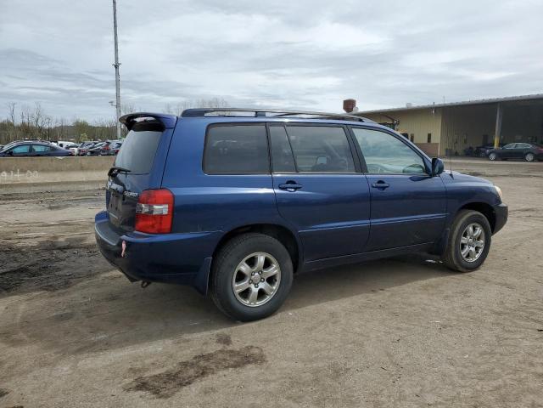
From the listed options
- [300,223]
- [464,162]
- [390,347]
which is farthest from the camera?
[464,162]

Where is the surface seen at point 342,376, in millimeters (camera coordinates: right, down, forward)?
(491, 1192, 3121)

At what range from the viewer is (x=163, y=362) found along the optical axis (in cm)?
335

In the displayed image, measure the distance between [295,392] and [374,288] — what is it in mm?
2261

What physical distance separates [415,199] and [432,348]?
6.17 ft

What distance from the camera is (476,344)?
354cm

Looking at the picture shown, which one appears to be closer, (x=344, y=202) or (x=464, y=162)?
(x=344, y=202)

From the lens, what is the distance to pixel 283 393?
2.92 m

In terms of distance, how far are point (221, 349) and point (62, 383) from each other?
1.14 m

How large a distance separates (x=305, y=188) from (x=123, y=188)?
1650mm

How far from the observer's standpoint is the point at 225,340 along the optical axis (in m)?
3.71

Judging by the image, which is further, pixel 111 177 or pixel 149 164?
pixel 111 177

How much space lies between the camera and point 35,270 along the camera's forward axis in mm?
5684

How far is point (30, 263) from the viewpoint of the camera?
602cm

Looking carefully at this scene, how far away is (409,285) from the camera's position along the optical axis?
5062 mm

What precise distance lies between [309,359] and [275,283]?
2.97ft

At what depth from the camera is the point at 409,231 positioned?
16.2ft

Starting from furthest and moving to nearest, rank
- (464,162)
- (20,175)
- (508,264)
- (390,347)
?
1. (464,162)
2. (20,175)
3. (508,264)
4. (390,347)

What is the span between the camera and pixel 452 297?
464 cm

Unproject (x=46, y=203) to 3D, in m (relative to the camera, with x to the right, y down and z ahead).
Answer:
(-5.81, -0.01, 11.61)

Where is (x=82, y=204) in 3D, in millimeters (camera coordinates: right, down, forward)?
(-4788, 11, 11414)

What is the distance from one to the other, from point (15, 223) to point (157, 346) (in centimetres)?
670
